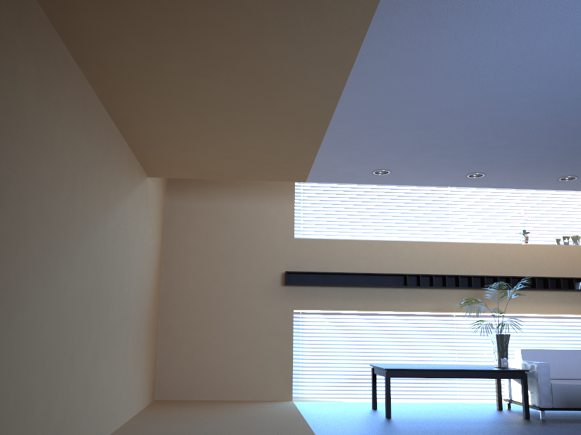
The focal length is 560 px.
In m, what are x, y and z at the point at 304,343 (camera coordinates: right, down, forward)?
(0.23, 2.06, 9.09)

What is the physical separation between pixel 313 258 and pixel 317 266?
159 mm

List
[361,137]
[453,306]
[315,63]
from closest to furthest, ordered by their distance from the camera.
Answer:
[315,63]
[361,137]
[453,306]

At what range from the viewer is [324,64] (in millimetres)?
4218

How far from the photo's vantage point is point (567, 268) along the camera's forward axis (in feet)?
30.6

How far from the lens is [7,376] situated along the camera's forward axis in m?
3.13

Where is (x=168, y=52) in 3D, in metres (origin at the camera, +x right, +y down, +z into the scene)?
(-0.88, -1.20, 4.05)

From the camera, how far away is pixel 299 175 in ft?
23.7

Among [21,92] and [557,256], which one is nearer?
[21,92]

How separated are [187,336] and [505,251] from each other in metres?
5.35

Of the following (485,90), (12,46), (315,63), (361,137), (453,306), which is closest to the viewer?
(12,46)

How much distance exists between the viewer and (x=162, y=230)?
28.7ft

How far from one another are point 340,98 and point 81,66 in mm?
2097

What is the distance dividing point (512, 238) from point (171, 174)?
6023 millimetres

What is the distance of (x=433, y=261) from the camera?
918 centimetres

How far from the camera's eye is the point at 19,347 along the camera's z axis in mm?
3300

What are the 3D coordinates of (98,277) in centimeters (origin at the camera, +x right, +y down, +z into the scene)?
(-173, 55, 504)

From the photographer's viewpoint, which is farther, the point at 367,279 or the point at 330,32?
the point at 367,279

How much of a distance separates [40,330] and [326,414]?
14.9 ft

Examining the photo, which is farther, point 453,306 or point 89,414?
point 453,306

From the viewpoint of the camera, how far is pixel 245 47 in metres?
3.98

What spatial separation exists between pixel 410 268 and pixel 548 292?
2.32m

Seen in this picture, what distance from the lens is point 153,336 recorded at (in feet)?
26.6
